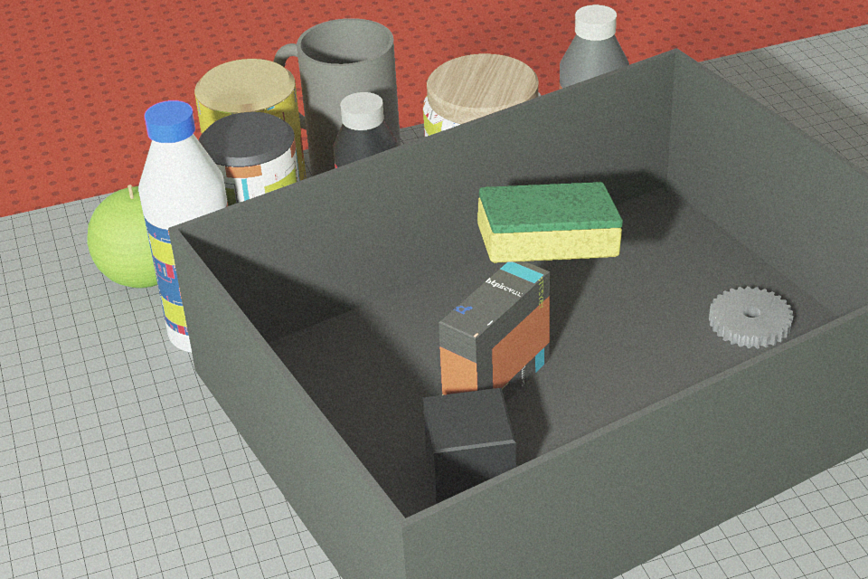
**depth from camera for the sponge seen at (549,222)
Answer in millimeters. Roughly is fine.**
940 mm

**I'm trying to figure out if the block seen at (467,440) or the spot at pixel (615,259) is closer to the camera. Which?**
the block seen at (467,440)

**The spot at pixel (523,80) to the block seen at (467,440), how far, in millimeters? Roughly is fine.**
307 mm

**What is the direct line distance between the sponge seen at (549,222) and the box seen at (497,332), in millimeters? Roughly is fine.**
81 mm

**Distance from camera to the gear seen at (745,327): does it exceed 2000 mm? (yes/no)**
no

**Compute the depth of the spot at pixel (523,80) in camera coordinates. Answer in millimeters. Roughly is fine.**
1055 mm

